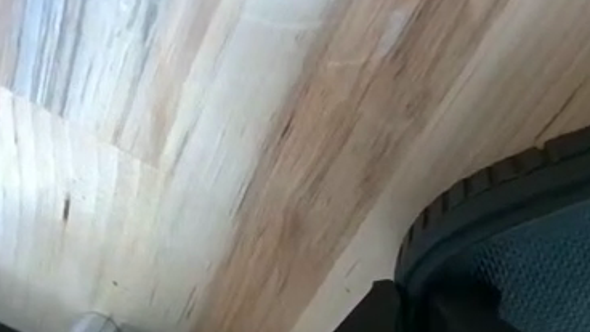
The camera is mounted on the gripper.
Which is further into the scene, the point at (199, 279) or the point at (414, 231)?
The point at (199, 279)
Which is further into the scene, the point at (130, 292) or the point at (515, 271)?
The point at (130, 292)
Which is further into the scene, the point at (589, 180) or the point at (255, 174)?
The point at (255, 174)
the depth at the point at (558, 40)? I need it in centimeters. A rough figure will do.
About 10 centimetres
